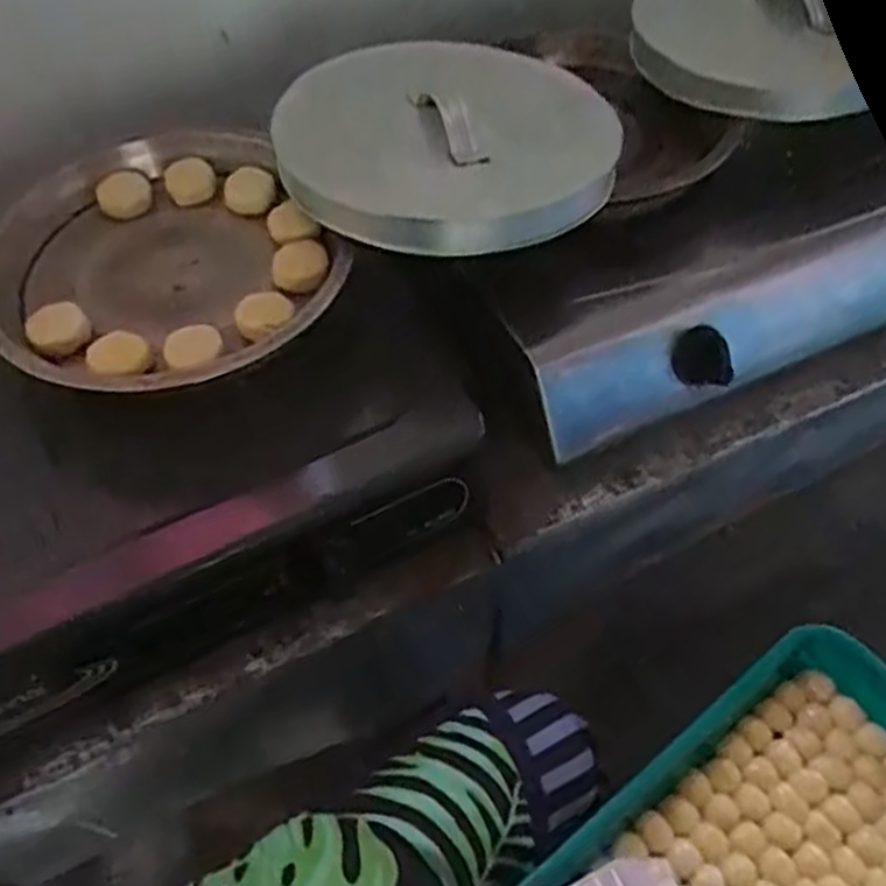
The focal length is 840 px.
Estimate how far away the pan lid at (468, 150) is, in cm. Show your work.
Endpoints: (271, 143), (623, 143)
True span: about 25.7 cm
Apparent span = 623 - 271 = 352 px
Distance = focal length * true span / apparent span = 840 * 25.7 / 352 = 61.3 cm
